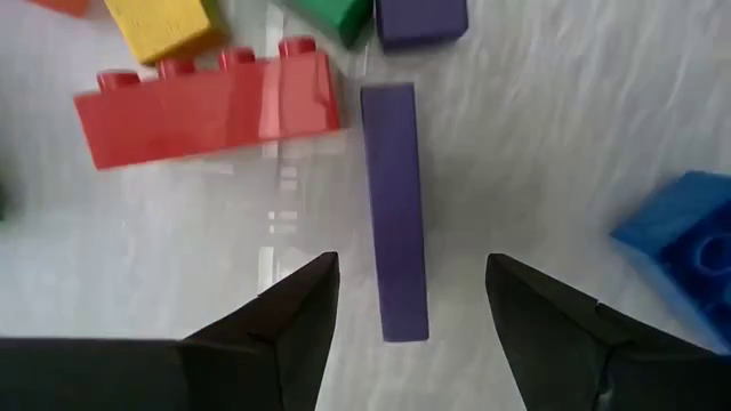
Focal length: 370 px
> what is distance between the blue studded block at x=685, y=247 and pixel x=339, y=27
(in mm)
116 mm
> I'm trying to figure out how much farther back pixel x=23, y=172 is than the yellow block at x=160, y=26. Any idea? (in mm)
27 mm
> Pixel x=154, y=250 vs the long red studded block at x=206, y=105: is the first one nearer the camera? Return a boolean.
false
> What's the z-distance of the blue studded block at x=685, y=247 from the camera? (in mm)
107 mm
